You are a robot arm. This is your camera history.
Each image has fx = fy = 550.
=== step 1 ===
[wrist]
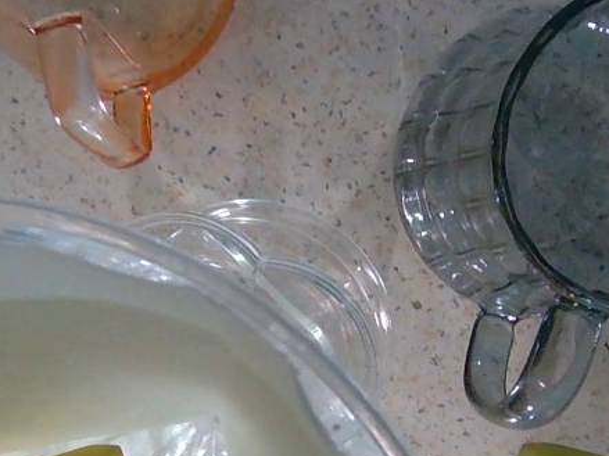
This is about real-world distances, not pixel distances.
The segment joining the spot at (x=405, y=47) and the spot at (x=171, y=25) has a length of 9 cm.
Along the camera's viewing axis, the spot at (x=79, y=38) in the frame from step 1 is 15 cm out.
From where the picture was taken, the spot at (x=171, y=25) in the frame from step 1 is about 22 cm away.
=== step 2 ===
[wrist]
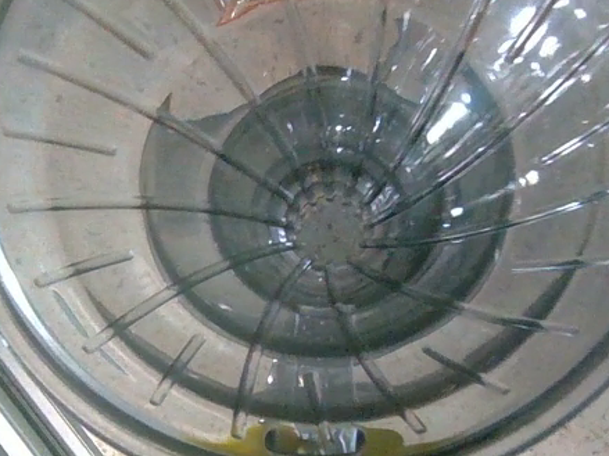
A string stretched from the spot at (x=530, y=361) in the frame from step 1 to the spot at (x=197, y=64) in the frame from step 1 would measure 17 cm.
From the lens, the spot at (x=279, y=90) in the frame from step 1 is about 22 cm away.
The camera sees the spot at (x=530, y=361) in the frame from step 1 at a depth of 14 cm.
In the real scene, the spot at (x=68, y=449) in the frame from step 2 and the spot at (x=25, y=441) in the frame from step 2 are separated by 2 cm, point to point.
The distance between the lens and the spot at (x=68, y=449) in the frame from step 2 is 24 cm.
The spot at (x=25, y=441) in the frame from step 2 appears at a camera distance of 24 cm.
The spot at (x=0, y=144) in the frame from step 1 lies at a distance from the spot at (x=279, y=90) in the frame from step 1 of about 12 cm.
